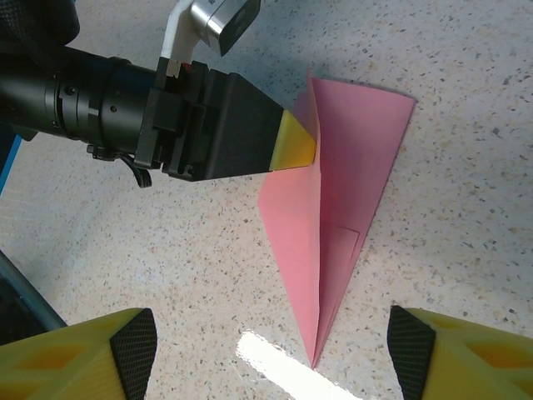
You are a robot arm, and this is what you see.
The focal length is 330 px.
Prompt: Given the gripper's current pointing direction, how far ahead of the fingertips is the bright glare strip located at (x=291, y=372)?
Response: About 8.0 cm.

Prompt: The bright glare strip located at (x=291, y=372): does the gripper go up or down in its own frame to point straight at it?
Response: You'd move down.

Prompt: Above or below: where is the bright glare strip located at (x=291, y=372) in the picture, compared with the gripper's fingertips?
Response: The bright glare strip located at (x=291, y=372) appears below the gripper's fingertips in the picture.

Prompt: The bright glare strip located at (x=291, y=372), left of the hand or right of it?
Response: That's right.

